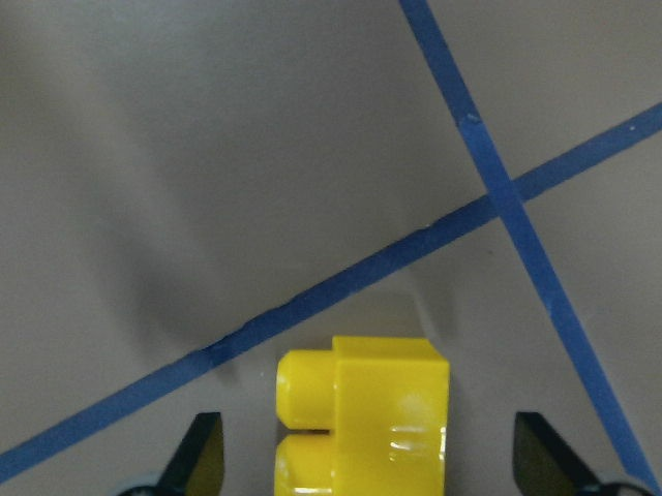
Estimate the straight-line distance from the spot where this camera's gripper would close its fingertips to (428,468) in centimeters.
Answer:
2.5

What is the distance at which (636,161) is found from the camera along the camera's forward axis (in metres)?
0.192

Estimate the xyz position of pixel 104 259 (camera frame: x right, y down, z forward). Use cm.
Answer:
(-8.7, 0.4, 18.3)

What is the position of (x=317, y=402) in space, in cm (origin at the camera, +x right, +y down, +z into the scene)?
(-0.6, 5.2, 16.3)

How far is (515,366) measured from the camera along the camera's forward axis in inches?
7.62

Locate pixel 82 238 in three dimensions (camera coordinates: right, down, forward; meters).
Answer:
(-0.096, -0.005, 0.182)

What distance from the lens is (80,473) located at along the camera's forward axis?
0.187m

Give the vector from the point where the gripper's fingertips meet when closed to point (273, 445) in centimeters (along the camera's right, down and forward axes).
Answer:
(-3.6, 2.0, 3.0)

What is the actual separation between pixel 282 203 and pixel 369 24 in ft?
0.250

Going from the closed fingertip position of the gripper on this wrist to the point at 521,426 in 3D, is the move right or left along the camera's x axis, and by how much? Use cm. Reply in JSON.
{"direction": "right", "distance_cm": 4.2}

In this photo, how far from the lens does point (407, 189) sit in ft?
0.615

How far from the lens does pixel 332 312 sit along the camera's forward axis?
0.189 meters

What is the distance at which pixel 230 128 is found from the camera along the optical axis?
0.183 metres

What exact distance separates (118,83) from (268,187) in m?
0.068

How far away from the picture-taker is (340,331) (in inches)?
7.47

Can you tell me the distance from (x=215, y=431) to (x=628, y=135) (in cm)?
18.8

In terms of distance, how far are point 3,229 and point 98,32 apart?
8.3cm

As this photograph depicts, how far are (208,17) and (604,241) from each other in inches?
7.01

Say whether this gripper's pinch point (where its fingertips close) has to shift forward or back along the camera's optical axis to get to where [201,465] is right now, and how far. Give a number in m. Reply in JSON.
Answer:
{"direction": "back", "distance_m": 0.038}

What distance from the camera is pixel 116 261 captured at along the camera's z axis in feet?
0.603

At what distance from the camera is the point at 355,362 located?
15.8cm

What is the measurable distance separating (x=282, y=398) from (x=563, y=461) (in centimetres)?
8.9
